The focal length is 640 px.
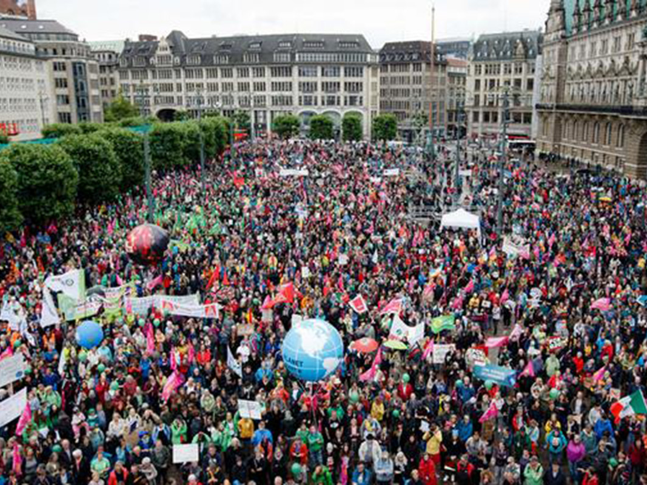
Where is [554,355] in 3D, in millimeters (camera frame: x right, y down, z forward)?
(6544, 3204, 17854)

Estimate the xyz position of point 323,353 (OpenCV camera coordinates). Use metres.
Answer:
(0.01, 2.59, 15.05)

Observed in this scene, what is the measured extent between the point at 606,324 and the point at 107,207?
1369 inches

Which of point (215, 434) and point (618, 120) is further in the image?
point (618, 120)

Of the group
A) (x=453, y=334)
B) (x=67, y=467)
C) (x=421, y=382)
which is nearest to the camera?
(x=67, y=467)

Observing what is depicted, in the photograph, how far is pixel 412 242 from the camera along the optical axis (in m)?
31.8

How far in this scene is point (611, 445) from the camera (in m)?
13.7

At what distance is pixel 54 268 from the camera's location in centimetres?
2891

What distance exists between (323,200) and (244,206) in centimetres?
502

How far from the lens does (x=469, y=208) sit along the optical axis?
1706 inches

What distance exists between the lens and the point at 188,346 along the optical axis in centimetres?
1885

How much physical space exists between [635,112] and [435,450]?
169 ft

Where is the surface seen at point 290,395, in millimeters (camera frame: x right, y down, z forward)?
(-840, 3903, 16472)

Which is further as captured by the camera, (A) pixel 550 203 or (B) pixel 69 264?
(A) pixel 550 203

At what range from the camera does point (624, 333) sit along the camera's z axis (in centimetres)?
1997

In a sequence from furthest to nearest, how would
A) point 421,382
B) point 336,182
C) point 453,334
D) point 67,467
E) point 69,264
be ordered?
1. point 336,182
2. point 69,264
3. point 453,334
4. point 421,382
5. point 67,467

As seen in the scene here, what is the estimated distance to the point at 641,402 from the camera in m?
14.4

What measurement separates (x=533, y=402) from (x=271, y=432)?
6.55 metres

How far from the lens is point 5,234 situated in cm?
3268

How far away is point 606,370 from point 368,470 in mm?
7488

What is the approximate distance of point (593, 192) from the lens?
43.6 meters

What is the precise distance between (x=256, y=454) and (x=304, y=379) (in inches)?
84.3

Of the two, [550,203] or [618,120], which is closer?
[550,203]
